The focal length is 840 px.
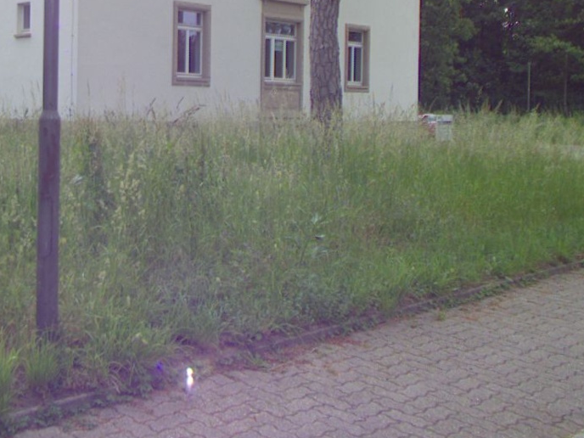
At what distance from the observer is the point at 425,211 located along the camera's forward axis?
8306mm

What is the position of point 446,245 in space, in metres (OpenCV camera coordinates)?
(1.17, 0.19, 7.31)

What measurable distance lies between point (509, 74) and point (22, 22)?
6748 centimetres

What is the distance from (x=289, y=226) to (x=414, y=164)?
8.65 ft

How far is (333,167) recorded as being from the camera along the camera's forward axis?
7.46 metres

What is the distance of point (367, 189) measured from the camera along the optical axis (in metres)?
7.10

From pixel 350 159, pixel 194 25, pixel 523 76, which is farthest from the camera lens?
pixel 523 76

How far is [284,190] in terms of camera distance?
719 cm

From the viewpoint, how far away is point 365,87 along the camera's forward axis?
30.4m

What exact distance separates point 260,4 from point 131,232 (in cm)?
2084

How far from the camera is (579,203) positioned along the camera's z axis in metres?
10.2

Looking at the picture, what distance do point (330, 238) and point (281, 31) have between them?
68.5ft

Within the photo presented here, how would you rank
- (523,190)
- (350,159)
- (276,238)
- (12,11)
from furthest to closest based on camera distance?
1. (12,11)
2. (523,190)
3. (350,159)
4. (276,238)

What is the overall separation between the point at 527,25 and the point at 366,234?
69.5 m

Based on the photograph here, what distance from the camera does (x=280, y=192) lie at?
7.17 metres

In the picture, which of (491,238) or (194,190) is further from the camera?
(491,238)

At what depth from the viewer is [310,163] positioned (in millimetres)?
8190

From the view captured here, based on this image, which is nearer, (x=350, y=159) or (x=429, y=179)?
(x=350, y=159)

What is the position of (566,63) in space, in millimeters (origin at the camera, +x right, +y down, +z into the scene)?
(22832, -13146, 79148)

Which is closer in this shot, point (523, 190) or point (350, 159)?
point (350, 159)

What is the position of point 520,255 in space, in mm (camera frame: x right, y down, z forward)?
(1874, 270, 7993)

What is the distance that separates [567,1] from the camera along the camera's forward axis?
74.8 m

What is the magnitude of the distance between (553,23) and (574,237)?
6728 centimetres
